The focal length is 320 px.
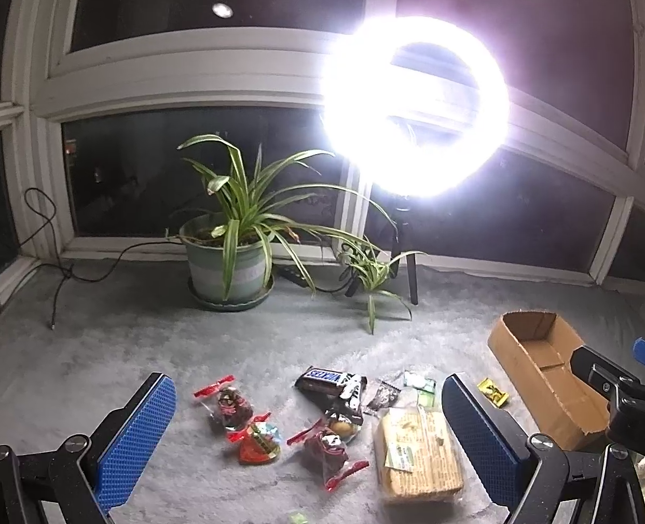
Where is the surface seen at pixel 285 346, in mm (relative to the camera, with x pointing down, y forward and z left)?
(120, 440, 52)

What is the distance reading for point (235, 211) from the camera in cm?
46.9

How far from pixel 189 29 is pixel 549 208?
92.3cm

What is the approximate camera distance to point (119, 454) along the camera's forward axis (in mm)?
61

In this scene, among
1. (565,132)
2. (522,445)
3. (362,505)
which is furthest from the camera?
(565,132)

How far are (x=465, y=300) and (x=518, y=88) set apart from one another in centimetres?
48.7

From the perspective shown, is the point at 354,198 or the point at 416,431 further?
the point at 354,198

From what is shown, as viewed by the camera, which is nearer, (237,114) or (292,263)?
(237,114)

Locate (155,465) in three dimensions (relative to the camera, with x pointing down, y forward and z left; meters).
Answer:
(0.206, 0.245, 0.170)

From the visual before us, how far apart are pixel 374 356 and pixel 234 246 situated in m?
0.248

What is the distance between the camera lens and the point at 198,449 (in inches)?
10.86

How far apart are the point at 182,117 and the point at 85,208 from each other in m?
0.327

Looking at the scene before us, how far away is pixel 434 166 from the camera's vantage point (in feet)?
1.472

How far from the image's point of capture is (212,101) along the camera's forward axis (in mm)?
501

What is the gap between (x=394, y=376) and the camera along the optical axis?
405mm

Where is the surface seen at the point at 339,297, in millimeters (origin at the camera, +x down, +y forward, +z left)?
(62, 568, -31)

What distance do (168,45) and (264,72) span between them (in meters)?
0.184

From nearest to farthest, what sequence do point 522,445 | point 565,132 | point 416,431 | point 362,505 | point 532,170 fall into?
1. point 522,445
2. point 362,505
3. point 416,431
4. point 565,132
5. point 532,170

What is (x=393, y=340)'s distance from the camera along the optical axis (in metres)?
0.478

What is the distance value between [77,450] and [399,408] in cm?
33.7

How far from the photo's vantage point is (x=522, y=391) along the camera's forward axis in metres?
0.376

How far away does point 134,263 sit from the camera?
584 millimetres

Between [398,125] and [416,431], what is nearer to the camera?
[416,431]
